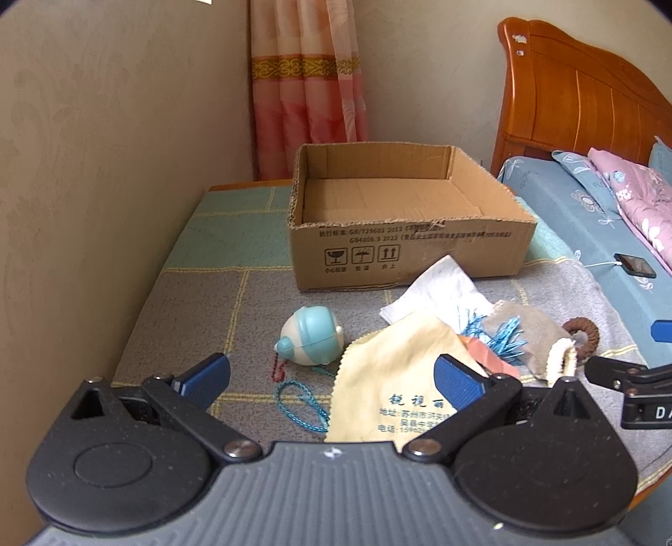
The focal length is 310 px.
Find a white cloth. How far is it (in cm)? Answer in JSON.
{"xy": [437, 285], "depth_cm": 29.4}
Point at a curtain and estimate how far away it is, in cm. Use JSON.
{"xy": [306, 84], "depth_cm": 71.1}
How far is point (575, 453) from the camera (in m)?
0.046
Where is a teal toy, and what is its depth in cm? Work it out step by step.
Location: (308, 336)
Edges: (279, 336), (344, 336)
Apparent size = 344 - 279 = 65 px
Real size: about 4.8 cm
Depth = focal length * real size / apparent size = 310 * 4.8 / 65 = 22.9 cm
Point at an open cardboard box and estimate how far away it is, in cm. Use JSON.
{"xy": [403, 256], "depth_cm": 28.5}
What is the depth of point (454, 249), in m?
0.284
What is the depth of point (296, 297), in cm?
30.4
